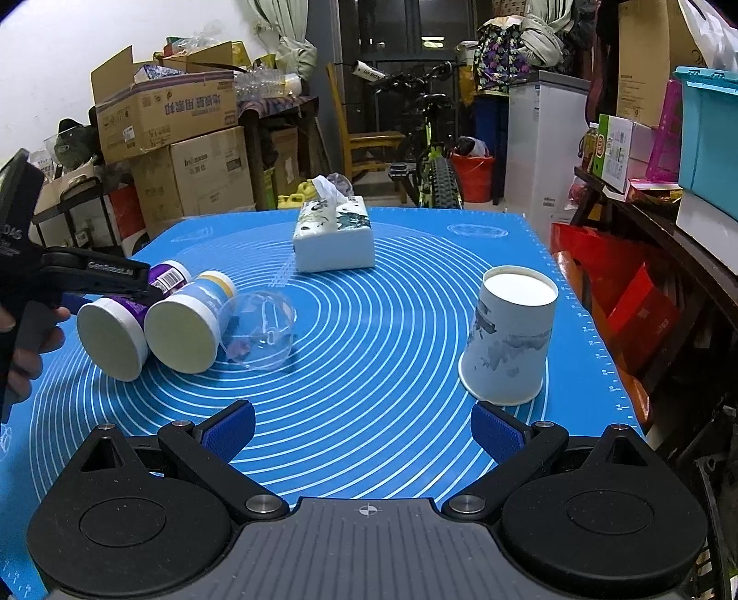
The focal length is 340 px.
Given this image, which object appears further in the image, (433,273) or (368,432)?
(433,273)

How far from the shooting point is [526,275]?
211mm

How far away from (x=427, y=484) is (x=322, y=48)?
8.171ft

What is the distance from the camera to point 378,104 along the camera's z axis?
8.295 feet

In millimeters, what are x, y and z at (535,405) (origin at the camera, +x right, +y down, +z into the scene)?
(119, 55, 219)

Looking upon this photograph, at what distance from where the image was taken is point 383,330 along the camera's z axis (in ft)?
0.982

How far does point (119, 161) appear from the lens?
793mm

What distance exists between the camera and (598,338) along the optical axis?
0.269m

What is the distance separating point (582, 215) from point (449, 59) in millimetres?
2269

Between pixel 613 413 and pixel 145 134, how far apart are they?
1.147 metres

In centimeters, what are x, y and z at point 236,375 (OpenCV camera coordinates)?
(-10.4, 3.9, 26.2)

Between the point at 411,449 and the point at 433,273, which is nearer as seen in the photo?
the point at 411,449

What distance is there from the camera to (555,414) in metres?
0.210

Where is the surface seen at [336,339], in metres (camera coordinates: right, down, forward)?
(-0.025, 0.011, 0.291)

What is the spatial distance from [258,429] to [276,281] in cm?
20.8

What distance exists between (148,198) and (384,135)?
1447mm

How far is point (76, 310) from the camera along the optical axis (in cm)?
24.6

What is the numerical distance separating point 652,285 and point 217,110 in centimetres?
136.8

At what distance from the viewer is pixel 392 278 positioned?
0.372 meters

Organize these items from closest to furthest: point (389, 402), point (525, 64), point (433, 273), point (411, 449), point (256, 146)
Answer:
point (411, 449) → point (389, 402) → point (433, 273) → point (256, 146) → point (525, 64)

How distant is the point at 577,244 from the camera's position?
861 millimetres

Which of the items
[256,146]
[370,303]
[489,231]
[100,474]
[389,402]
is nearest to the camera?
[100,474]

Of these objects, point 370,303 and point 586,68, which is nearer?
point 370,303
